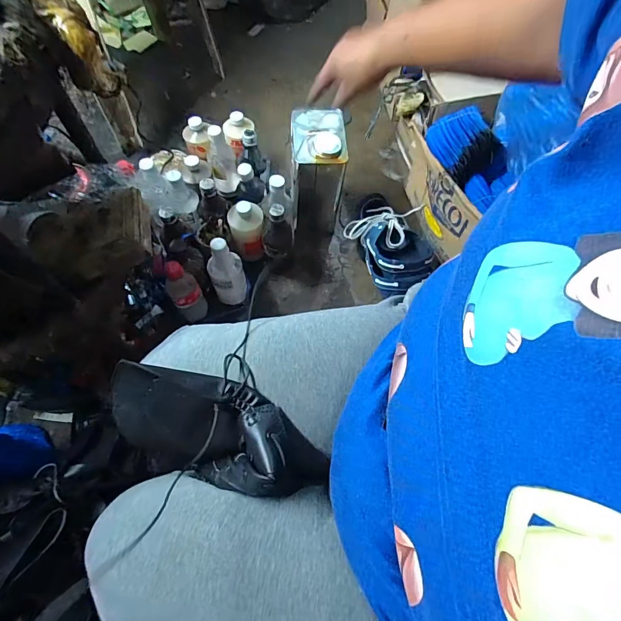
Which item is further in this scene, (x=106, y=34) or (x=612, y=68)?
(x=106, y=34)

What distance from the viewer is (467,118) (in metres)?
0.76

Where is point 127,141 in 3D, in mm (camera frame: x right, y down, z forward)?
(-473, -435, 992)

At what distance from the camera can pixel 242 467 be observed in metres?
0.32

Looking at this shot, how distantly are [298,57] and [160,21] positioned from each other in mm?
452

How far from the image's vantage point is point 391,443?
0.736ft

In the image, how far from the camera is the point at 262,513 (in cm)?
30.6

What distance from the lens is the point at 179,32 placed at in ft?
4.04

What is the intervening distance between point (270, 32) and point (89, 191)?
3.461 ft

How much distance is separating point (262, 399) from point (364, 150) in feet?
2.99

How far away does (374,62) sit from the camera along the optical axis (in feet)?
1.42

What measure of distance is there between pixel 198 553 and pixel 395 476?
17.1 cm

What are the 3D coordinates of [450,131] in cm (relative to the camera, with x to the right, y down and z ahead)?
(27.7, -35.5, 76.1)

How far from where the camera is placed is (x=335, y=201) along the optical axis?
0.91 meters

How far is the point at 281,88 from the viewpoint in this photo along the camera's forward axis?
45.17 inches

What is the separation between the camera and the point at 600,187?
0.15 metres

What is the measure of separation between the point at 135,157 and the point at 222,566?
1.04m

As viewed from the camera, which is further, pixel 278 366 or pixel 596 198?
pixel 278 366

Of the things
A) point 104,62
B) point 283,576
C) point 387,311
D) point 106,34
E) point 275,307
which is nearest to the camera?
point 283,576

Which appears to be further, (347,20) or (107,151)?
(347,20)

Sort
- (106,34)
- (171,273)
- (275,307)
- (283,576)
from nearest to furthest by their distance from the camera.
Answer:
(283,576), (171,273), (275,307), (106,34)

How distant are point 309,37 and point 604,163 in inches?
59.44

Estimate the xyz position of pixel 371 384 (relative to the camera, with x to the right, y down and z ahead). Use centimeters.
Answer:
(4.7, 5.7, 29.6)
